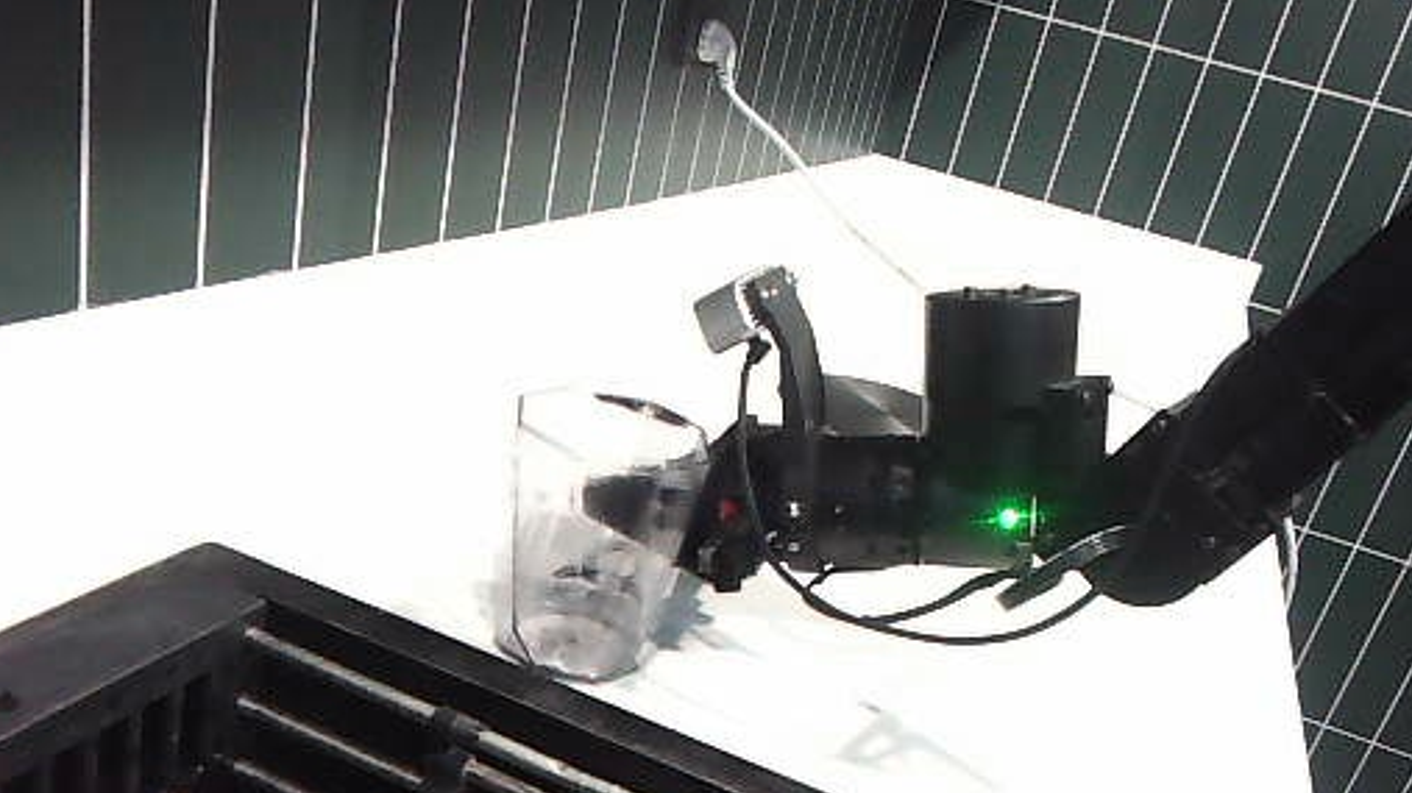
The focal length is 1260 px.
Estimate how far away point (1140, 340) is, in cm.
136.9
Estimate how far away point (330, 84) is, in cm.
69.6
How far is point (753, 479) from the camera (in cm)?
52.9
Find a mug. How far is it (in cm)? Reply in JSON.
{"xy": [594, 530], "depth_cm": 48.5}
